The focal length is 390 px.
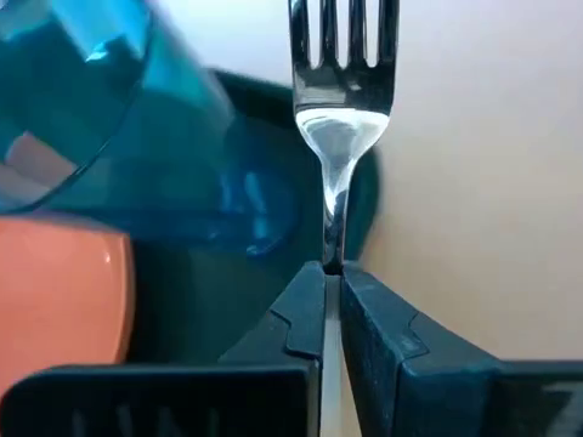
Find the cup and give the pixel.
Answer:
(75, 109)

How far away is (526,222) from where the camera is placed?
0.23 m

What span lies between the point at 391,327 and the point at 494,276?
0.632 feet

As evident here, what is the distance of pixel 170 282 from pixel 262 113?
0.480ft

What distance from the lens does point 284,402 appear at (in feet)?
0.11

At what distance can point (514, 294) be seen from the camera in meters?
0.22

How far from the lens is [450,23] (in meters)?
0.29

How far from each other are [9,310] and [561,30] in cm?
46.7

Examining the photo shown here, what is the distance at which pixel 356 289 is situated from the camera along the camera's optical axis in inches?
3.41

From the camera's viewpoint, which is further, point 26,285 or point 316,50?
point 26,285

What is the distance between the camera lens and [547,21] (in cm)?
25.5

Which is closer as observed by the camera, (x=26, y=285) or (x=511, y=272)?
(x=511, y=272)

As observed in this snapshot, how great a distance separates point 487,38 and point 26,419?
1.055ft

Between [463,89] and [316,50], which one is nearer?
[316,50]

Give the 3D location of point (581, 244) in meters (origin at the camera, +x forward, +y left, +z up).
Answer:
(0.214, -0.162, -0.015)

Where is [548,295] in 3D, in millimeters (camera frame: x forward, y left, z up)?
(215, -144, -43)

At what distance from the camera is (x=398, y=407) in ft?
0.20

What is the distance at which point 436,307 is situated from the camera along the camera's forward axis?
24.2 cm
